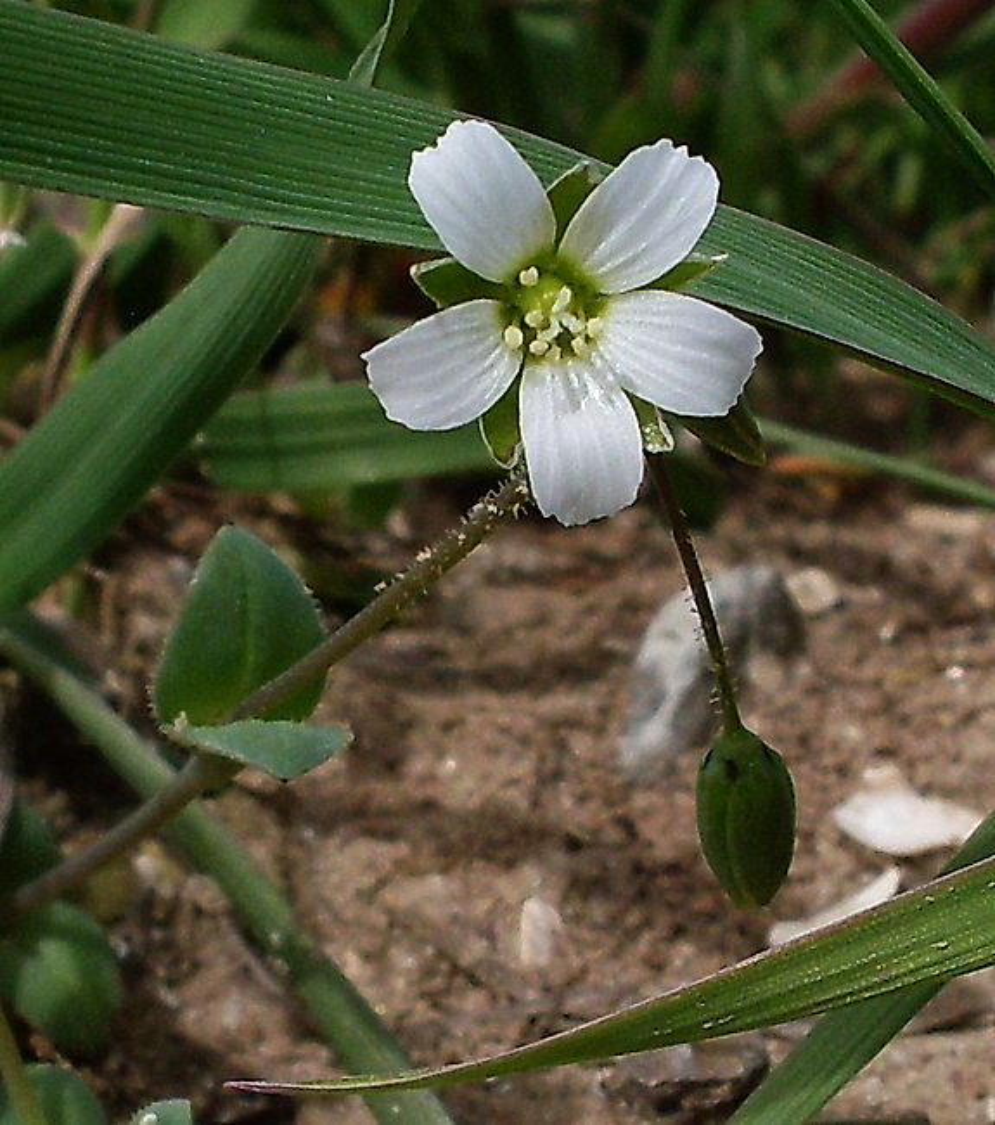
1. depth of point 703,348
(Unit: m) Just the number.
0.066
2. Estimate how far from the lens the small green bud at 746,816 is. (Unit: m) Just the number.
0.073
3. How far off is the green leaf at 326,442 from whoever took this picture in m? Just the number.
0.096
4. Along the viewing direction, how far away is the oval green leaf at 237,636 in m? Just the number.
0.078
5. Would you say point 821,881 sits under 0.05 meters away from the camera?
no
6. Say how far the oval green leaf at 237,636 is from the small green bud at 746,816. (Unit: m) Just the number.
0.018
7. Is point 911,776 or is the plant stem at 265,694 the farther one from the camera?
point 911,776
